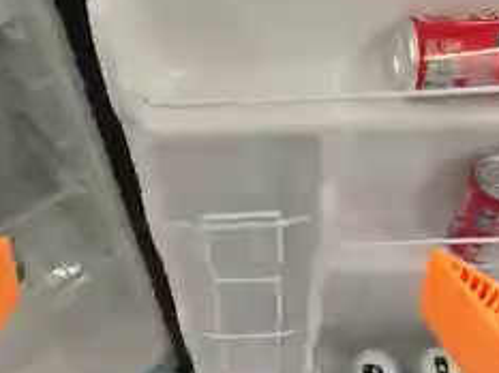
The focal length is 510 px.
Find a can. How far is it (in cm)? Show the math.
Location: (491, 48)
Opposite edges: (477, 15), (479, 84)
Apparent size = sqrt((479 - 477)^2 + (84 - 15)^2) = 69 px
Actual size ≈ 4.7 cm
Distance from the camera = focal length * actual size / apparent size = 510 * 4.7 / 69 = 34.7 cm
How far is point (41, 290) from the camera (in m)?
0.768
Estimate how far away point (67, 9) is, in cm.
37.9
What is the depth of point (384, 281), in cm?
51.8
